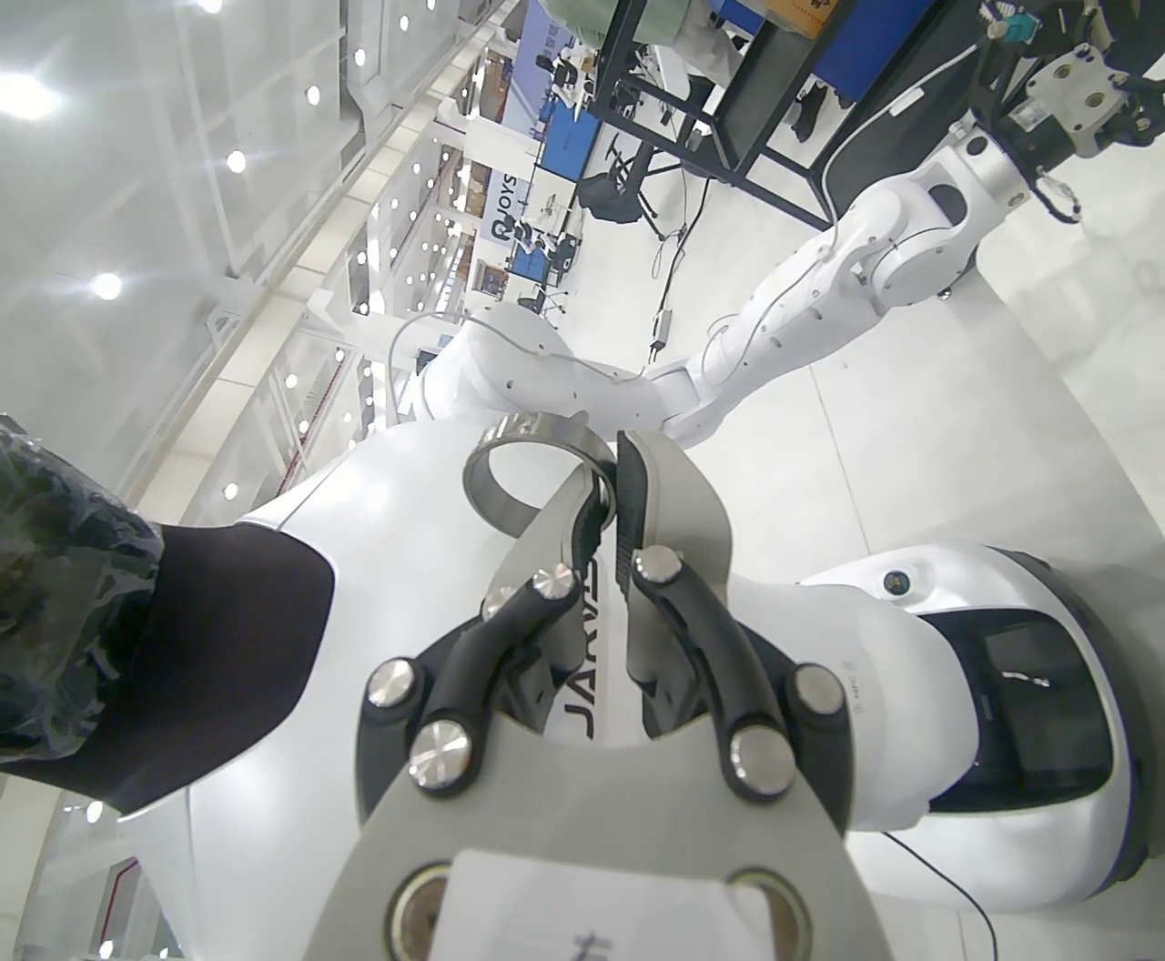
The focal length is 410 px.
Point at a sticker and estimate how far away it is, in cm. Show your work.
Pixel: (503, 909)
Opposite edges: (442, 905), (765, 905)
Apparent span = 765 - 442 = 323 px
Real span ≈ 3.6 cm
Depth = focal length × real span / apparent span = 410 × 3.6 / 323 = 4.6 cm
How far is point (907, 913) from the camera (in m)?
0.634
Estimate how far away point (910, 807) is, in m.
0.352
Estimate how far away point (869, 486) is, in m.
1.177
